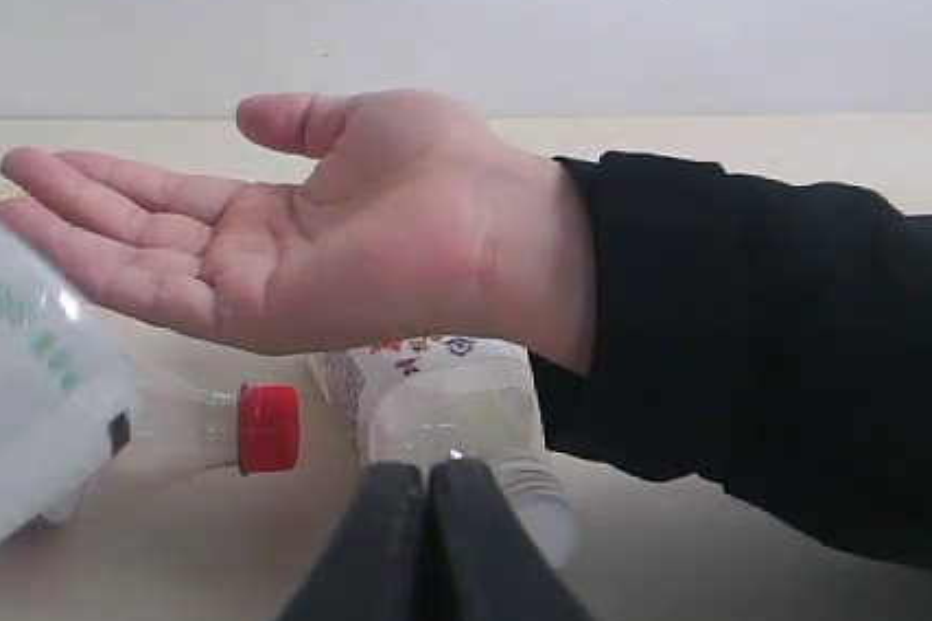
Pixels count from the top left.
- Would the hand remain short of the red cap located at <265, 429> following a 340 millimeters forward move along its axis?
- no
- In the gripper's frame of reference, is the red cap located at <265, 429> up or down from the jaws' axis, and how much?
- 112 millimeters down
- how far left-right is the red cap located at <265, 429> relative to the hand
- 48 millimeters to the left
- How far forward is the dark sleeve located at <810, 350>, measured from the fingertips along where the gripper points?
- about 127 millimeters
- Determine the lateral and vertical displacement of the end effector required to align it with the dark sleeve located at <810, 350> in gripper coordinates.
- 93 millimeters to the right, 39 millimeters down
